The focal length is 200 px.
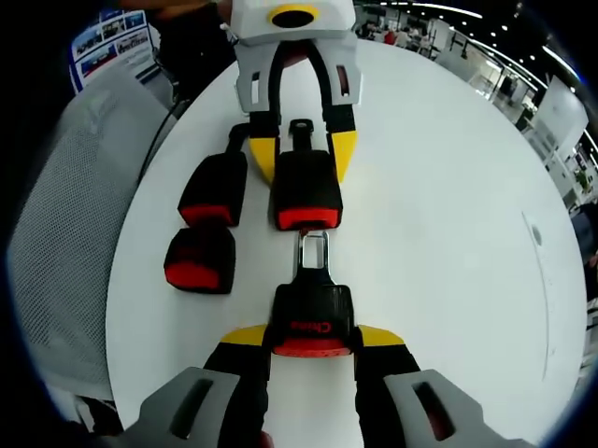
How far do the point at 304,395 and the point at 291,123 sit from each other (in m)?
0.286

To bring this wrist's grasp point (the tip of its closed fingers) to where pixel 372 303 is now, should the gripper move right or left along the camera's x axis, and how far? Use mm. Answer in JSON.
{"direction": "right", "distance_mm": 47}

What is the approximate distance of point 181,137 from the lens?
0.792ft

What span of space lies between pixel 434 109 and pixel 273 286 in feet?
1.492

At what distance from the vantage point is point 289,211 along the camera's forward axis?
143mm

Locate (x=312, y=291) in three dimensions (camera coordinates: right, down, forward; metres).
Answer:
(0.005, 0.037, 0.119)

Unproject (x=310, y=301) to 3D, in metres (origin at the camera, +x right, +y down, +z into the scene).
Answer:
(0.003, 0.041, 0.114)

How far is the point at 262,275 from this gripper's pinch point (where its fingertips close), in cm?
5.2

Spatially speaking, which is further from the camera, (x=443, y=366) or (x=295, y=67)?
(x=295, y=67)

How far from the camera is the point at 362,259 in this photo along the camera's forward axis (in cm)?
15.4

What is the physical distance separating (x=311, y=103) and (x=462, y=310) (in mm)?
339

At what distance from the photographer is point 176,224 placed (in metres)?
0.170

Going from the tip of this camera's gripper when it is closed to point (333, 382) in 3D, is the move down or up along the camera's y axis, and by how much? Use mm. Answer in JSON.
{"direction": "down", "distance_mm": 46}

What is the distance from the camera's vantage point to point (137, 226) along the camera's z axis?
0.557 feet

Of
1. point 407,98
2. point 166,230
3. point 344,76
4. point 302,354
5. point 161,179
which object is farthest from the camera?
point 407,98

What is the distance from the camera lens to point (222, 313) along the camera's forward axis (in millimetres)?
135

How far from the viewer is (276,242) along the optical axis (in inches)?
6.36

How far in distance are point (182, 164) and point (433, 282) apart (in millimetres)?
307

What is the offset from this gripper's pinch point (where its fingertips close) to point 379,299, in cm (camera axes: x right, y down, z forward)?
(5.4, -1.0, 1.4)

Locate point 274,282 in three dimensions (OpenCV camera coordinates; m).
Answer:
(-0.024, 0.038, 0.147)

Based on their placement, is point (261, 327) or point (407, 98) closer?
point (261, 327)

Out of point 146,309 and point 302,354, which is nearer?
point 302,354

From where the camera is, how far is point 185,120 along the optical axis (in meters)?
0.267

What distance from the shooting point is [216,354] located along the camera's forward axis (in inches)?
2.68

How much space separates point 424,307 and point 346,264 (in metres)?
0.078

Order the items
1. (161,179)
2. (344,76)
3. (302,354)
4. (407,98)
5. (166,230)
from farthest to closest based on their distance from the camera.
(407,98) > (161,179) > (166,230) > (344,76) > (302,354)

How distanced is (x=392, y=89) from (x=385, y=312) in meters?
0.447
